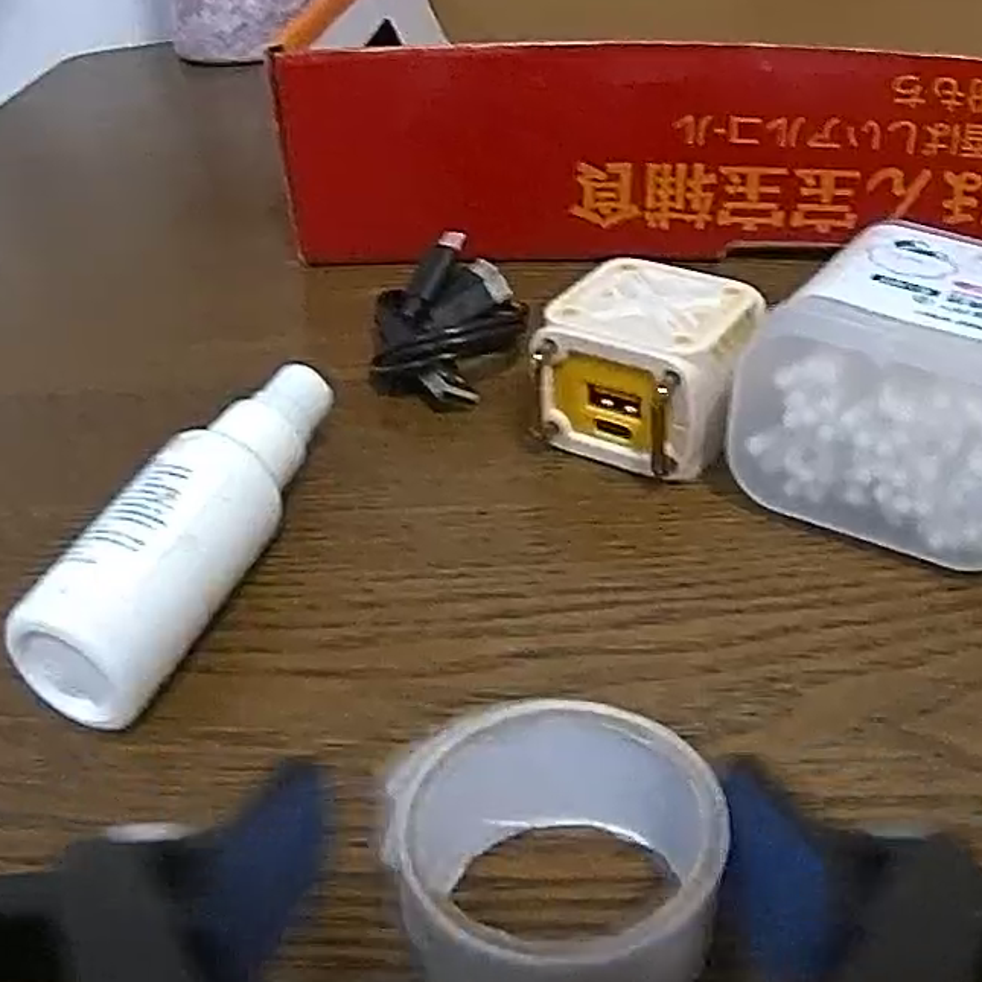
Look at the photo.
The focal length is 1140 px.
Q: Hey, how wide's the white spray bottle? Round it. Don't use digits.
A: three centimetres
Q: please estimate depth for the cream charger cube
Round it. Don't use digits.
A: twenty-four centimetres
Q: Need to know the nearer one: the open red cardboard box or the white spray bottle.
A: the white spray bottle
